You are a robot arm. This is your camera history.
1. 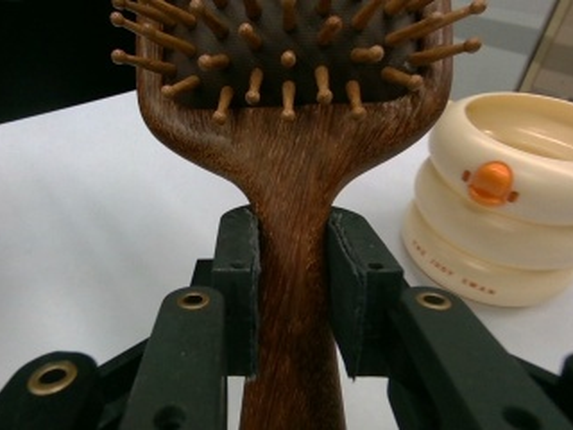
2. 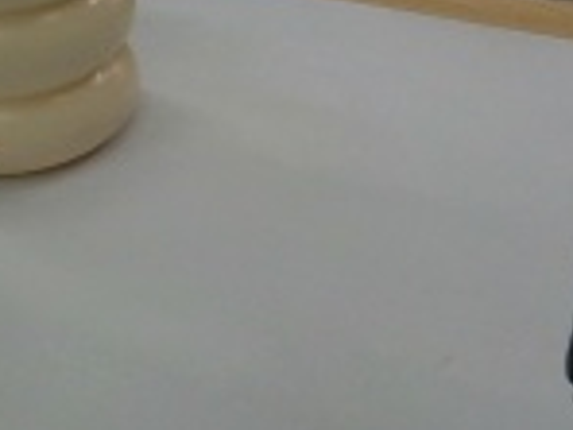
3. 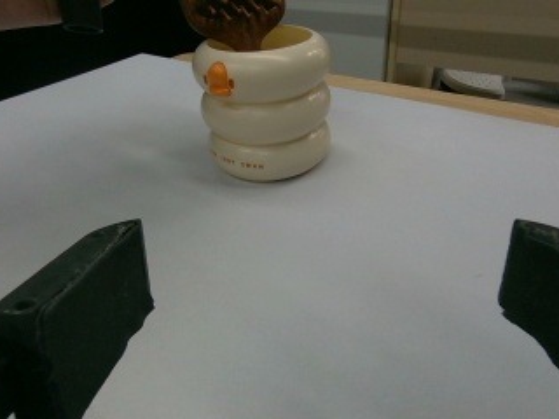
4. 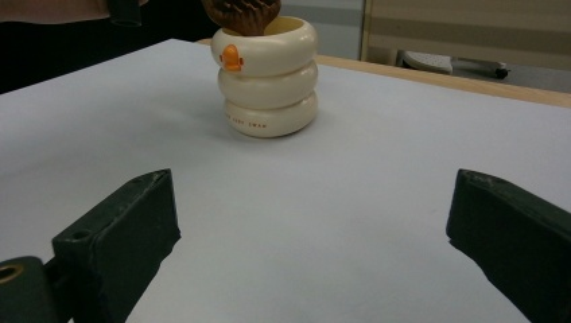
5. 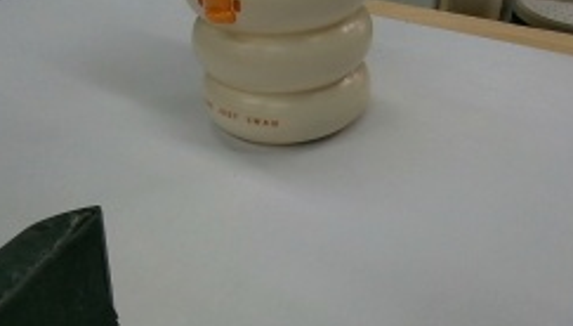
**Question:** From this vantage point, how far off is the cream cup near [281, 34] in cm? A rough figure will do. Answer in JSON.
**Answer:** {"estimate_cm": 26}

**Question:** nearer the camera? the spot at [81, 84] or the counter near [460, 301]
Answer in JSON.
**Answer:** {"estimate": "counter near [460, 301]"}

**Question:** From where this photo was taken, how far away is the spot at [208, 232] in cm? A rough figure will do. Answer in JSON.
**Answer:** {"estimate_cm": 24}

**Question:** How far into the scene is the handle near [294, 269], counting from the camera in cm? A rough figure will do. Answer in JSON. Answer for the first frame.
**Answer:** {"estimate_cm": 9}

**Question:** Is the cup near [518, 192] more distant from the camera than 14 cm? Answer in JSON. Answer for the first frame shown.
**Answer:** {"estimate": true}

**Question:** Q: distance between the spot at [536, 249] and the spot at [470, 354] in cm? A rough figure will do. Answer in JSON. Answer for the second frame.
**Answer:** {"estimate_cm": 6}

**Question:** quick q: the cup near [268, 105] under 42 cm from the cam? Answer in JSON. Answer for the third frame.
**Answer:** {"estimate": true}

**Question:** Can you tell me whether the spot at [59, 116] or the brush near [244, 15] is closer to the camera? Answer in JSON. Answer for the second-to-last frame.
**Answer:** {"estimate": "brush near [244, 15]"}

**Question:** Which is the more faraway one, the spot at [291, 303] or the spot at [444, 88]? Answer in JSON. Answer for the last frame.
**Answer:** {"estimate": "spot at [444, 88]"}

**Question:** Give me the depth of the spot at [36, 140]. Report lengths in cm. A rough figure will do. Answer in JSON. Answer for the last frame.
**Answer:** {"estimate_cm": 32}

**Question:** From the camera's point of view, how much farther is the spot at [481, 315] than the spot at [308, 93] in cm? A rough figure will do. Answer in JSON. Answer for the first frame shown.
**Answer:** {"estimate_cm": 15}

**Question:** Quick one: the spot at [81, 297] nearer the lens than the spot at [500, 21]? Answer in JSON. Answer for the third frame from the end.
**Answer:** {"estimate": true}

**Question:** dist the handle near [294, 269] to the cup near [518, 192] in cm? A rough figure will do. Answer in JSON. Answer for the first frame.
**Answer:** {"estimate_cm": 15}

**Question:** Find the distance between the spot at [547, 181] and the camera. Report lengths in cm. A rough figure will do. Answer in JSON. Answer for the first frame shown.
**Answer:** {"estimate_cm": 19}

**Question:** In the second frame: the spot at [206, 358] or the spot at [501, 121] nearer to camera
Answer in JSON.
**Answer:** {"estimate": "spot at [206, 358]"}

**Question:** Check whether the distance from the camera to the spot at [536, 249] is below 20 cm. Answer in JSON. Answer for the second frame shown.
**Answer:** {"estimate": false}

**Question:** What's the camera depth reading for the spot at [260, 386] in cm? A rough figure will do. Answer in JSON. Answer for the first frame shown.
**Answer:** {"estimate_cm": 8}

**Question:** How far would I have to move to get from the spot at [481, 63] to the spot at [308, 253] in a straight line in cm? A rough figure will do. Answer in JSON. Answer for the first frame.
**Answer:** {"estimate_cm": 153}

